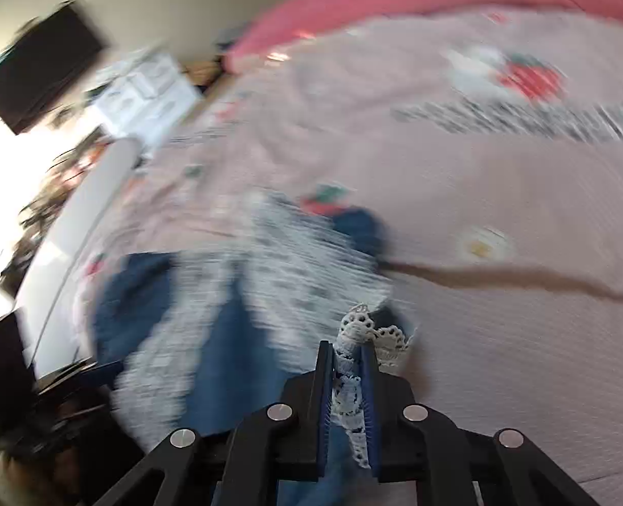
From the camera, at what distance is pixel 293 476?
0.060 meters

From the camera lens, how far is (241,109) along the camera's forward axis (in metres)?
0.589

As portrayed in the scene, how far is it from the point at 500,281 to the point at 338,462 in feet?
0.444

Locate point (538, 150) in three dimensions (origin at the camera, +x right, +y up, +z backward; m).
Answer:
(0.178, 0.087, -0.192)

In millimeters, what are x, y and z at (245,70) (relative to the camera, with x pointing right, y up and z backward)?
(-213, 557, -827)

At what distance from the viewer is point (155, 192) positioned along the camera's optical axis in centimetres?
54.1

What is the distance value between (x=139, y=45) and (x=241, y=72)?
1.499m

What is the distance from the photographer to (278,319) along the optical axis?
0.179 m

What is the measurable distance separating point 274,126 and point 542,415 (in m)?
0.465

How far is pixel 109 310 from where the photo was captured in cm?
30.2

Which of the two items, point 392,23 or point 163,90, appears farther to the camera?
point 163,90

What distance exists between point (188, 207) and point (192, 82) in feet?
5.148

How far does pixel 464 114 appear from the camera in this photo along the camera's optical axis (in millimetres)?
261

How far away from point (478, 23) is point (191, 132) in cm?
64.9

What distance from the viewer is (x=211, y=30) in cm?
201.5

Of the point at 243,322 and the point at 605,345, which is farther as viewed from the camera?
the point at 243,322

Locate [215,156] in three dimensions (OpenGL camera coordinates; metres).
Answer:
(-0.162, 0.161, -0.488)

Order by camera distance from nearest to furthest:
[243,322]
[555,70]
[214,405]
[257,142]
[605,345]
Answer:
1. [605,345]
2. [214,405]
3. [243,322]
4. [555,70]
5. [257,142]

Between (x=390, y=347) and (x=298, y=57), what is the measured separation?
693mm

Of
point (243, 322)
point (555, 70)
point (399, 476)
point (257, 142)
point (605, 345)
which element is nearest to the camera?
point (399, 476)

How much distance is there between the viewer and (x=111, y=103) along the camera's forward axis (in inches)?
47.76

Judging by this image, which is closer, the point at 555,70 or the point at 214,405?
the point at 214,405

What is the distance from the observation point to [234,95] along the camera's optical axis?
70.9 centimetres
